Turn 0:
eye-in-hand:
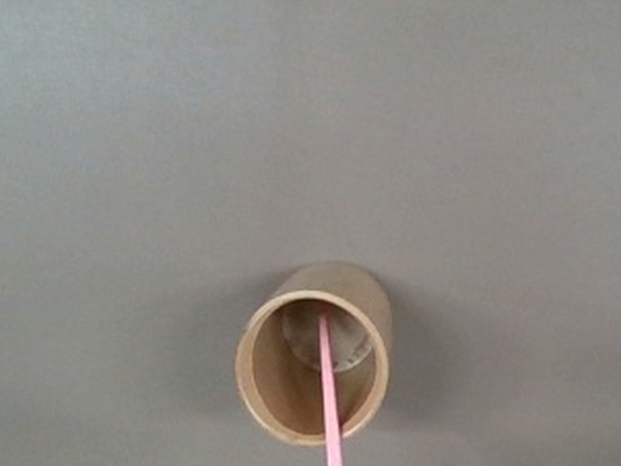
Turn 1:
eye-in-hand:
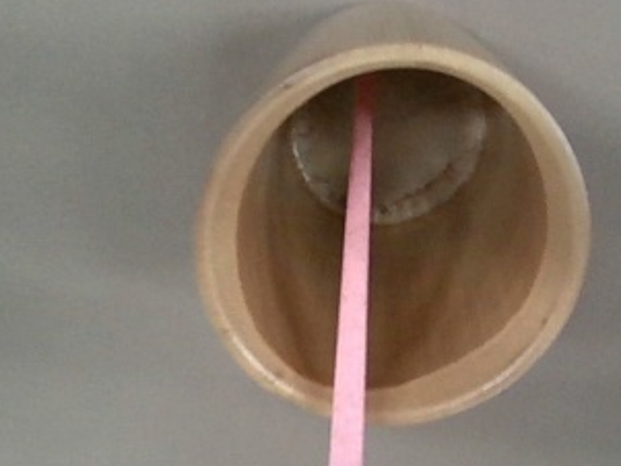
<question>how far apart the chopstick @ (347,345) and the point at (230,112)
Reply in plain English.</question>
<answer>The distance of the chopstick @ (347,345) from the point at (230,112) is about 0.134 m.</answer>
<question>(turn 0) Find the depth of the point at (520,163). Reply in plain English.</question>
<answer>The distance from the camera to the point at (520,163) comes out to 0.503 m.</answer>
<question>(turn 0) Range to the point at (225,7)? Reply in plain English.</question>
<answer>In camera coordinates, the point at (225,7) has a depth of 0.516 m.</answer>
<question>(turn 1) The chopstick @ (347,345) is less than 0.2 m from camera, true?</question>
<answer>yes</answer>
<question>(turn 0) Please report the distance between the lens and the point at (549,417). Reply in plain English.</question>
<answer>The camera is separated from the point at (549,417) by 0.519 m.</answer>
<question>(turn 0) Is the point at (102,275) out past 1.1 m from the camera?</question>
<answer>no</answer>
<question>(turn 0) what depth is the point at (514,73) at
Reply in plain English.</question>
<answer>The depth of the point at (514,73) is 0.498 m.</answer>
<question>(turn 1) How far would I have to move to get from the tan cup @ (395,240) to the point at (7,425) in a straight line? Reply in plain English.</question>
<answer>The distance separating the tan cup @ (395,240) and the point at (7,425) is roughly 0.185 m.</answer>
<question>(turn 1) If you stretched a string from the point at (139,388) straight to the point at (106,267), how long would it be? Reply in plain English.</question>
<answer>Measured point to point, the point at (139,388) and the point at (106,267) are 0.053 m apart.</answer>
